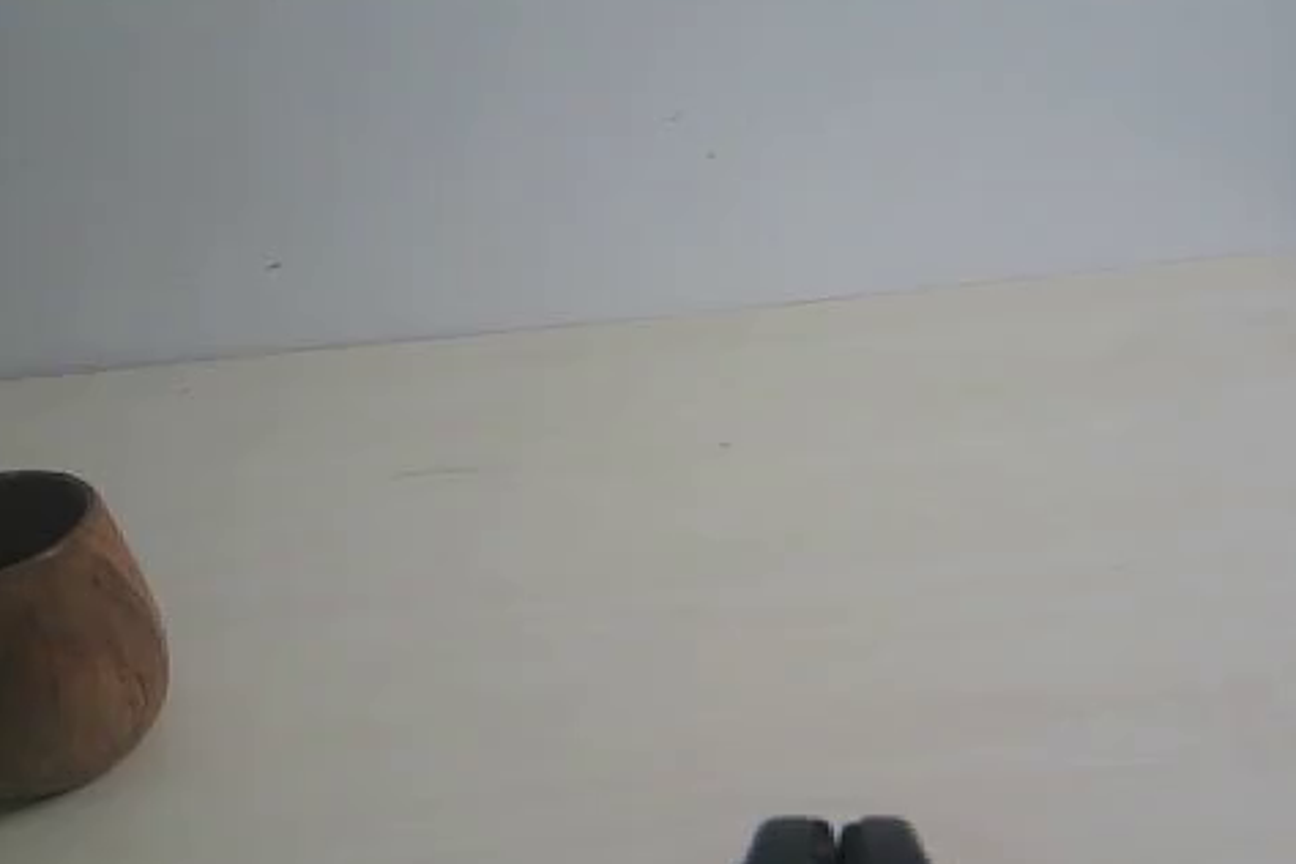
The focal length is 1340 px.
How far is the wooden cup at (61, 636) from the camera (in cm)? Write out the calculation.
Real size: about 9.2 cm
Edge pixels: (61, 471), (61, 794)
Apparent size = 794 - 471 = 323 px
Depth = focal length * real size / apparent size = 1340 * 9.2 / 323 = 38.2 cm
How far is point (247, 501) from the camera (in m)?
0.528
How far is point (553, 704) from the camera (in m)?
0.410
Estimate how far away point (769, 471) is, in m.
0.533
